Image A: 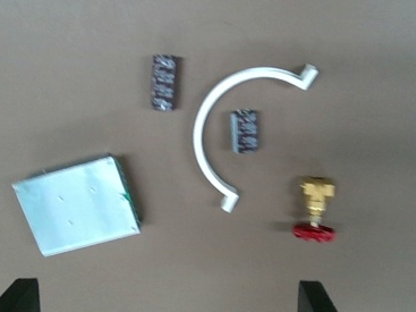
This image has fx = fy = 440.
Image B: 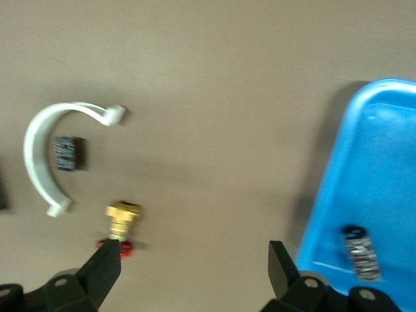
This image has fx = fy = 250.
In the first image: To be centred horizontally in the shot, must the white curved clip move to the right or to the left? Left.
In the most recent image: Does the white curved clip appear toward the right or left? Left.
